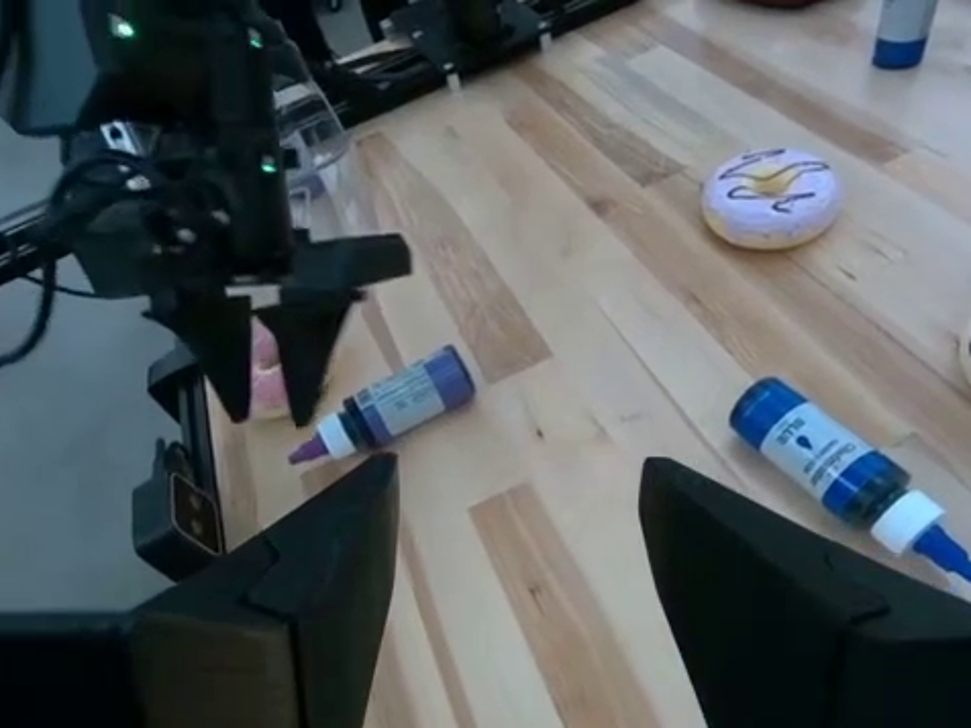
[request] Before grasping, the arm should get the bottle at x=823, y=457 into the image centre. Should the camera yaw left or right?
[reply] Right.
[request] If the bottle at x=823, y=457 is the target, is a rightward correction in the camera view the wrong move?
[reply] No.
